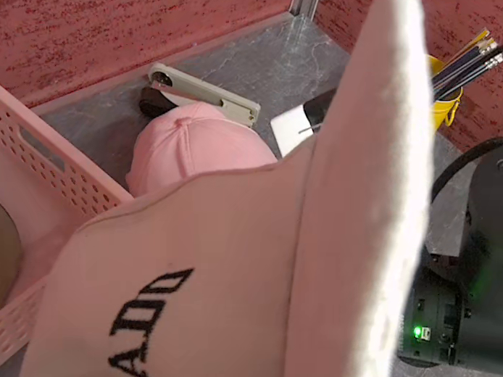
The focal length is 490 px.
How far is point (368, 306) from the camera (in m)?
0.070
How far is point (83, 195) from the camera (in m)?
0.488
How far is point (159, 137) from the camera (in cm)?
49.3
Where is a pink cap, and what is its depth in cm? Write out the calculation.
Position in the image: (190, 142)
Endpoints: (133, 157), (251, 129)
Size in pixels = √((251 - 133)² + (157 - 129)²) = 121 px
Real size ≈ 12.4 cm
Depth = focal length · real size / size in pixels = 490 · 12.4 / 121 = 50.2 cm
